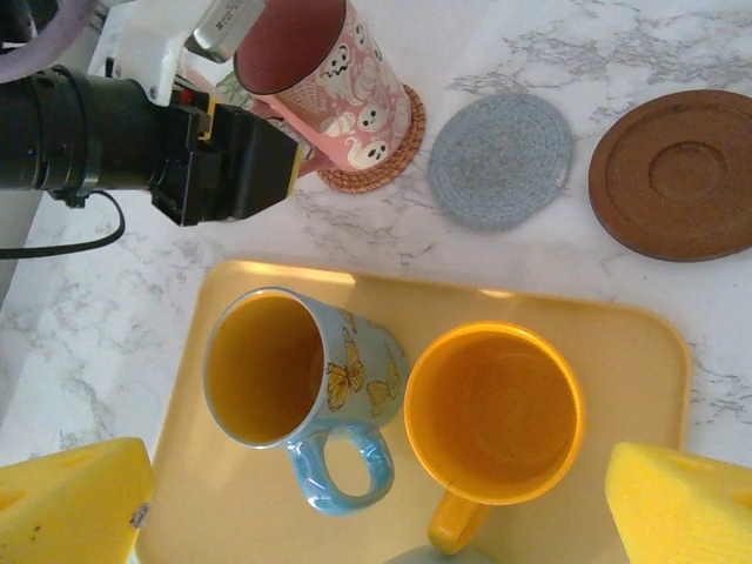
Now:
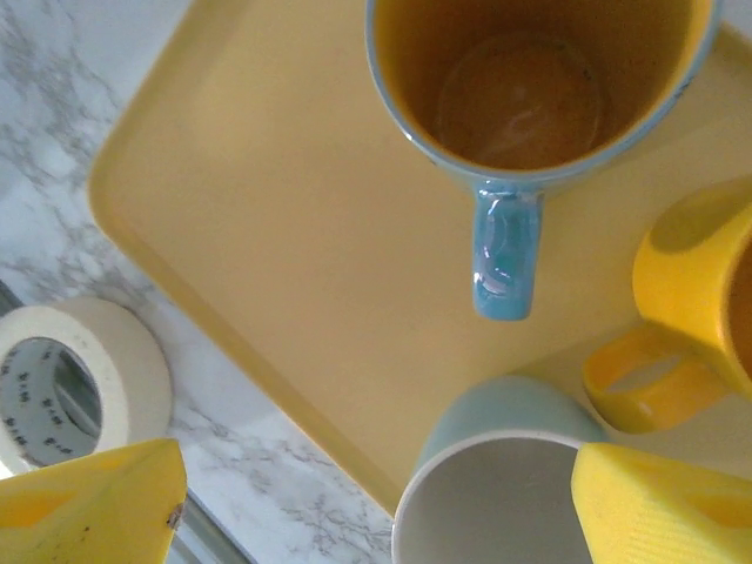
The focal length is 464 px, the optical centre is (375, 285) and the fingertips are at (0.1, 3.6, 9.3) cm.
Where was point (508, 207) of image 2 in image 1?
[304, 449]
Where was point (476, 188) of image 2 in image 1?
[286, 446]
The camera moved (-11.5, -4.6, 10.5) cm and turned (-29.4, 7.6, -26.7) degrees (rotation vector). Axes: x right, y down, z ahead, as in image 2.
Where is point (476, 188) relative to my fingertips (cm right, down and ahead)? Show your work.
Match in image 1: (286, 446)
Lens distortion: small
With the camera's turn undone = (286, 446) rotated by (29.4, -7.6, 26.7) degrees = (214, 137)
Parallax in x = 214 - 476 = -262 px
Pixels from centre = 214 - 375 = -161 px
Depth = (focal length * move right - pixels from centre * move ahead) / parallax = (464 * (-11.5) - (-161) * 10.5) / (-262) = (-5336 - (-1690.5)) / (-262) = -3645.5 / (-262) = 13.9 cm
Right of the camera = (x - centre x) * depth / focal length = (476 - 375) * 13.9 / 464 = 3.0 cm
Down from the camera = (y - centre y) * depth / focal length = (188 - 285) * 13.9 / 464 = -2.9 cm
Offset = (right, down, depth) - fingertips = (3.0, -2.9, 13.9) - (0.1, 3.6, 9.3) = (2.9, -6.5, 4.6) cm
Is that point where the fingertips would close? no
